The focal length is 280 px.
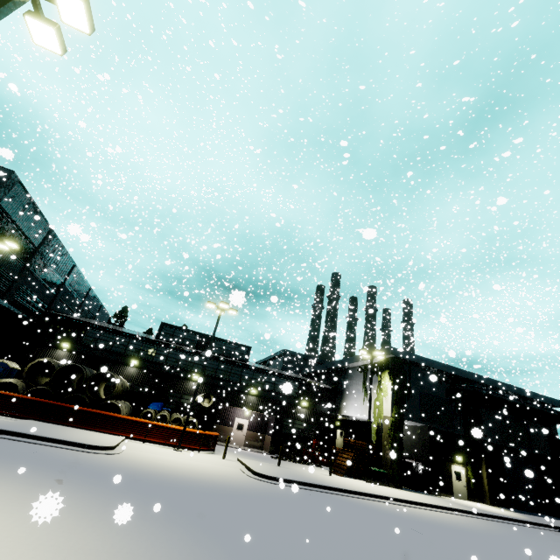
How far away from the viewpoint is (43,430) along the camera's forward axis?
551 inches

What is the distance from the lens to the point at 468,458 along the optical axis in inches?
981

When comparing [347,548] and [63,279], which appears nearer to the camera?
[347,548]

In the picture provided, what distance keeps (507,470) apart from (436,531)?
2158 cm

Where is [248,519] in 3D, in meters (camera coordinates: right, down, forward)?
(-0.94, 7.24, 8.48)

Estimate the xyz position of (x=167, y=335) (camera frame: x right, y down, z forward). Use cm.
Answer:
(-1275, 630, 3175)

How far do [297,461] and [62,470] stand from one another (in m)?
20.6

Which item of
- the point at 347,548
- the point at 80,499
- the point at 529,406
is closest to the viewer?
the point at 80,499

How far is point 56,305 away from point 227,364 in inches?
872

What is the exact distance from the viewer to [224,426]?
2919 centimetres

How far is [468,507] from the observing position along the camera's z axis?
19312 mm

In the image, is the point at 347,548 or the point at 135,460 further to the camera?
the point at 135,460

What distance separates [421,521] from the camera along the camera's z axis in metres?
13.4

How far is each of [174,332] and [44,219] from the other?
1632cm

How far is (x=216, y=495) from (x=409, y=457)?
22.6 meters

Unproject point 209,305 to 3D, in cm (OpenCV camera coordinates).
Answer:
(-557, 204, 2212)

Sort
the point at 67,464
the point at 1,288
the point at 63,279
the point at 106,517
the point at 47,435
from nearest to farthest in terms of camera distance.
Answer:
the point at 106,517 < the point at 67,464 < the point at 47,435 < the point at 1,288 < the point at 63,279

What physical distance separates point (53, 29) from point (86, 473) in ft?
42.4

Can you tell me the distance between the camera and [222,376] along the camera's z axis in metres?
29.2

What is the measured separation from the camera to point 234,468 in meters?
16.6

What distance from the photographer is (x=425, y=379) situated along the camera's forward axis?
26688mm

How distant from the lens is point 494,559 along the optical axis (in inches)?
388

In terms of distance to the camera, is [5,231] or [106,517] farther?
[5,231]
